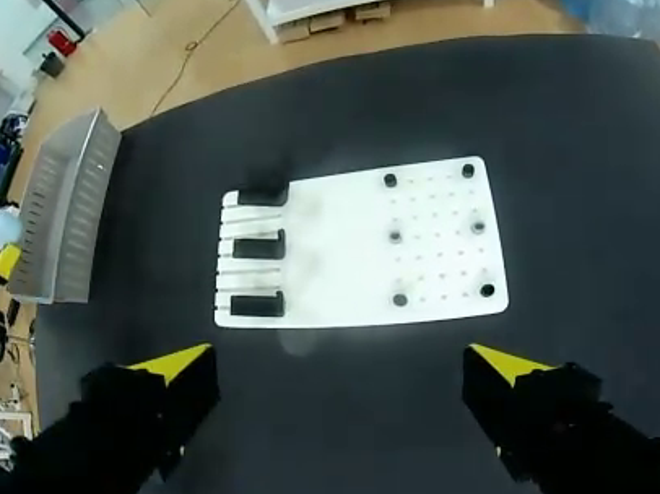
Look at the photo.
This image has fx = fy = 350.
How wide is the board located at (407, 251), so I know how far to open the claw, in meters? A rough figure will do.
Around 0.16 m, I'd say.

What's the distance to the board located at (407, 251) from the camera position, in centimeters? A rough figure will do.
32 cm from the camera.

